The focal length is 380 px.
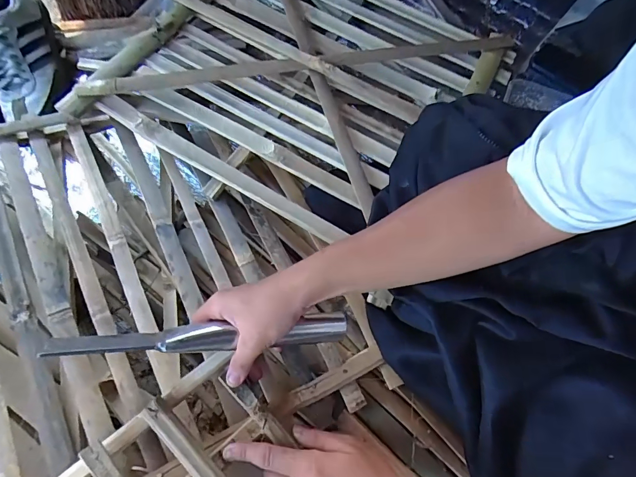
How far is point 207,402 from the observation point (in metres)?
0.477

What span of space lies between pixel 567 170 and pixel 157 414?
0.386 metres

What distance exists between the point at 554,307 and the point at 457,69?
0.430 m

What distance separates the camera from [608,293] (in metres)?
0.340

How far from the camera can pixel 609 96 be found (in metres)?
0.246

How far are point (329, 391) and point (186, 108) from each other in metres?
0.405

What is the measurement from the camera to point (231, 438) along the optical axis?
35.2cm

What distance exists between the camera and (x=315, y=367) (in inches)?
16.71

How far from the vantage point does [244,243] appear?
0.465 meters

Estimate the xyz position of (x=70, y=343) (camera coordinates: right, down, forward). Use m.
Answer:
(-0.220, 0.093, 0.337)

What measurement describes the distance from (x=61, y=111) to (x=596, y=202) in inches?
23.43

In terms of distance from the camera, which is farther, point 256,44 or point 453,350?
point 256,44

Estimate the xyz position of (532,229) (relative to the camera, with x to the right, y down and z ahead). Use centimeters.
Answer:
(18.4, -0.8, 32.5)

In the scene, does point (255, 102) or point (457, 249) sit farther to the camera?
point (255, 102)

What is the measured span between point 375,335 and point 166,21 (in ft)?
1.790

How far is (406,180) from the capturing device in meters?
0.435

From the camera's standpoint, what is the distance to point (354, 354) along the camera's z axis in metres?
0.437

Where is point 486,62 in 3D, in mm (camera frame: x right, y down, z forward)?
(270, -282, 610)

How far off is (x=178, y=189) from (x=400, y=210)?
0.299m

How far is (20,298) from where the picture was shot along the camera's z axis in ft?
1.305

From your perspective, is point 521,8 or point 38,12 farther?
point 521,8

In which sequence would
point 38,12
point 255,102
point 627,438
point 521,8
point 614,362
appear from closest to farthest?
point 627,438
point 614,362
point 255,102
point 38,12
point 521,8

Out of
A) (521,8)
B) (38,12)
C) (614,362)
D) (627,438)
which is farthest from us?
(521,8)
